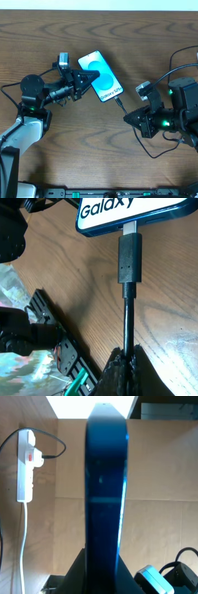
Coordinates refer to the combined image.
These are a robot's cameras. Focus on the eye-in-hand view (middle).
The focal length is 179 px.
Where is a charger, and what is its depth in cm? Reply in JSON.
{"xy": [130, 258], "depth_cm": 9.2}
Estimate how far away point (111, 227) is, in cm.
9.9
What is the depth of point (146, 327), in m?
0.327
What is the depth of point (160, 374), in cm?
29.5
